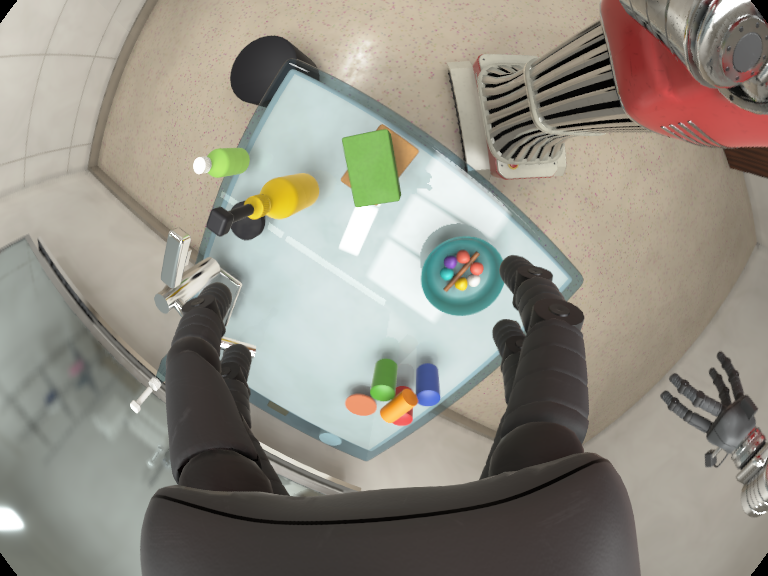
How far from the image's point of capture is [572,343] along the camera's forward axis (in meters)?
0.060

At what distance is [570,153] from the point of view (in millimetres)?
1074

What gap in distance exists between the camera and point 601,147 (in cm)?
102.3

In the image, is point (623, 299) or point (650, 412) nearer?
point (623, 299)

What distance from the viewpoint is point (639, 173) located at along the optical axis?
3.371ft

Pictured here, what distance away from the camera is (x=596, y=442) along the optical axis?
1935 millimetres

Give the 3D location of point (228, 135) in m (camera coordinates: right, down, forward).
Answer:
(-0.836, -0.820, 1.195)

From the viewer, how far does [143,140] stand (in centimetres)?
119.9

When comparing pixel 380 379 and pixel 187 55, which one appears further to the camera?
pixel 187 55

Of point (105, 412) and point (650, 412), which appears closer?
point (105, 412)

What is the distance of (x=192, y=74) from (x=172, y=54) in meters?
0.298

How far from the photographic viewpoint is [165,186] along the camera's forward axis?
133.9 cm

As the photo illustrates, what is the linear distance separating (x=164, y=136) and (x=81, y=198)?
0.794m

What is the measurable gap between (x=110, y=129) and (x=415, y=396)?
264.1 cm

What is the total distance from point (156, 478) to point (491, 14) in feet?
7.438

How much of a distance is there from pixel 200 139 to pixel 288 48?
0.821 metres

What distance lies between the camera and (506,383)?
108 mm

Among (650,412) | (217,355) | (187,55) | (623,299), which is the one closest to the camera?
(217,355)

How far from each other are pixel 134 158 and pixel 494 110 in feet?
7.199

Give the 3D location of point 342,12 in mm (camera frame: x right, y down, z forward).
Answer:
(-200, -1328, 878)

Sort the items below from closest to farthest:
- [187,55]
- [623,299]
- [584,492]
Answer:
[584,492] < [187,55] < [623,299]

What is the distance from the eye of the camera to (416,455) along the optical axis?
1408mm

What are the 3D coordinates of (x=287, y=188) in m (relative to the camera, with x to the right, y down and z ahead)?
(-0.144, -0.149, 0.385)
